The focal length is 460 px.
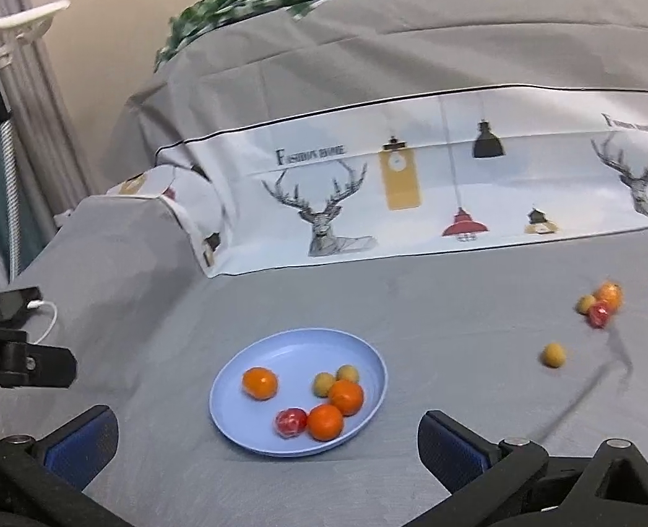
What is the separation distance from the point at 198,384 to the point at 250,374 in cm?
8.9

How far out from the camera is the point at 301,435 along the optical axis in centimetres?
45.5

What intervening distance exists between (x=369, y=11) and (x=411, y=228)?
0.41 meters

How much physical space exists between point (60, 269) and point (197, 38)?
0.58 metres

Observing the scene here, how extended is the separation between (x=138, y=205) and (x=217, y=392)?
0.37 m

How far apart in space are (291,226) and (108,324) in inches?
16.32

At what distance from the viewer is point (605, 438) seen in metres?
0.36

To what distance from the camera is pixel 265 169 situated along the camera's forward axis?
863mm

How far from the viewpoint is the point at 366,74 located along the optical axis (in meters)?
0.78

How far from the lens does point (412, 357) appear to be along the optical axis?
1.780ft

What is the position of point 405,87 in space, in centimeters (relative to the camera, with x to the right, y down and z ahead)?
(14.8, -31.2, 77.3)

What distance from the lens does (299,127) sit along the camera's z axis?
83.7 cm

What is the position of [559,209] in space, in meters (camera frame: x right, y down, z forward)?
(0.424, -0.104, 0.752)

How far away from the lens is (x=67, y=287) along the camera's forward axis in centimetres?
52.4

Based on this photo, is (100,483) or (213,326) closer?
(100,483)

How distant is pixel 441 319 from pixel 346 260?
0.23m

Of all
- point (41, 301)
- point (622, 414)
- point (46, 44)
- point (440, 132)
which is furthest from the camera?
point (46, 44)

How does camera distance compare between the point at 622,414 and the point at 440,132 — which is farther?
the point at 440,132

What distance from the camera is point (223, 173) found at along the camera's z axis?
34.10 inches

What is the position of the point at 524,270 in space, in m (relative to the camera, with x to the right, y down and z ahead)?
(0.302, 0.005, 0.651)

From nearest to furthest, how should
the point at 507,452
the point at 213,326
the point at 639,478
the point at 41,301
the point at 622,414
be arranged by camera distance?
the point at 639,478 → the point at 507,452 → the point at 622,414 → the point at 41,301 → the point at 213,326

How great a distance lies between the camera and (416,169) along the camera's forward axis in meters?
0.82

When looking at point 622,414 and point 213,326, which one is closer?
point 622,414
